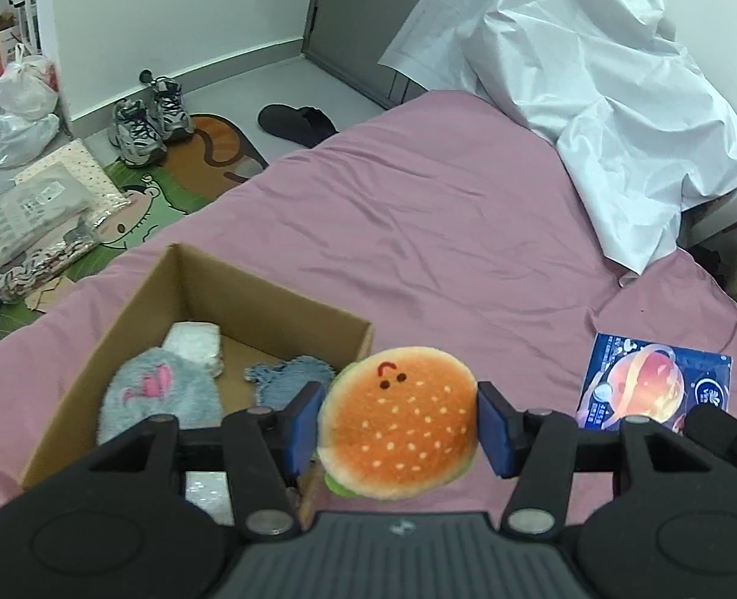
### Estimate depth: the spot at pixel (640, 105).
around 58.8 cm

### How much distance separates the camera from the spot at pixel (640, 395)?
around 16.3 cm

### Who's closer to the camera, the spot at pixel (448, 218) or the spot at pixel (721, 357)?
the spot at pixel (721, 357)

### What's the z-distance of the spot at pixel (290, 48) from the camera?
around 141.9 cm

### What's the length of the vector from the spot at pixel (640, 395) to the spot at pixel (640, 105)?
around 64.8 cm

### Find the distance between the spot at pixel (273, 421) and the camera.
around 10.7 cm

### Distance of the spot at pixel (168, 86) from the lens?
around 103.7 cm

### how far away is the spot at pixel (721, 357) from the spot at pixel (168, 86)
around 128.6 cm

